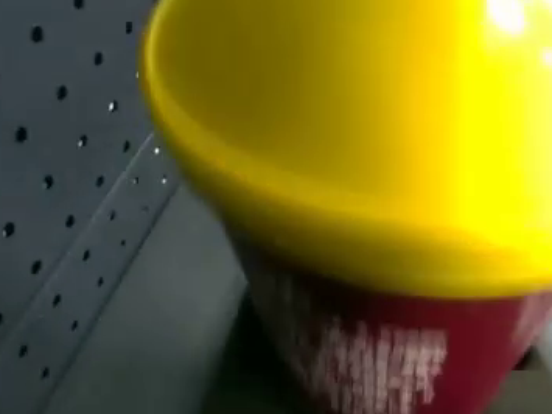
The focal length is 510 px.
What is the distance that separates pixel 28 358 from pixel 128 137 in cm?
11.7

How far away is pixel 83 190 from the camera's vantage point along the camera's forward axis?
0.808 ft

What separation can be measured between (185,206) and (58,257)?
4.05 inches

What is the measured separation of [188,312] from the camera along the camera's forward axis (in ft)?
0.90

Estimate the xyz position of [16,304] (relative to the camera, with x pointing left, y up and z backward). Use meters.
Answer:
(0.105, -0.040, -0.215)

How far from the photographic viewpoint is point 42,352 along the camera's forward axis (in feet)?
0.77

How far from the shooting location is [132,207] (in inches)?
11.49

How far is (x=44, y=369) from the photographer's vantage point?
24.1 cm

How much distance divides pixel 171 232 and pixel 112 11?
0.12 metres

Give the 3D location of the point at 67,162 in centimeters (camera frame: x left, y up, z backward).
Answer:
(9.0, 1.9, -23.2)

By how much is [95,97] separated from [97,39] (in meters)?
0.03

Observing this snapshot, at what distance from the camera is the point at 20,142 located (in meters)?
0.20

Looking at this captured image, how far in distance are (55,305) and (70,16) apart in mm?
125

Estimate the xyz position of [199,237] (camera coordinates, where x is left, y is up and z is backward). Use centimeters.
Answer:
(4.5, -1.9, -30.9)

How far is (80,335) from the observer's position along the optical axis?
260 mm

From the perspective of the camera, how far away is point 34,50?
0.20 m

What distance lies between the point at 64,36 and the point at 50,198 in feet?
0.22

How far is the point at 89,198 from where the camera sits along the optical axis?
9.95 inches
